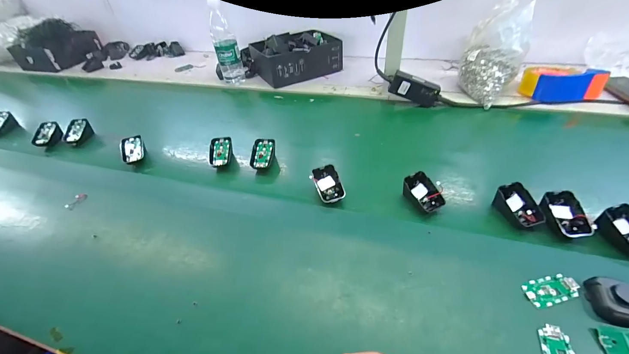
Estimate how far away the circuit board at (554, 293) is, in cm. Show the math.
Edges: (526, 297), (578, 284)
Physical size ≈ 6.7 cm
Size in pixels = √((578 − 526)² + (297 − 284)²) = 54 px
Focal length ≈ 280 px
Distance = focal length × physical size / size in pixels = 280 × 6.7 / 54 = 34.7 cm
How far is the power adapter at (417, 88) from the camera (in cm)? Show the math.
Edges: (391, 80), (438, 99)
Physical size ≈ 12.1 cm
Size in pixels = √((438 − 391)² + (99 − 80)²) = 51 px
Distance = focal length × physical size / size in pixels = 280 × 12.1 / 51 = 66.4 cm
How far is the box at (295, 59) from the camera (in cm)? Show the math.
Edges: (255, 67), (342, 44)
Physical size ≈ 28.4 cm
Size in pixels = √((342 − 255)² + (67 − 44)²) = 90 px
Distance = focal length × physical size / size in pixels = 280 × 28.4 / 90 = 88.4 cm
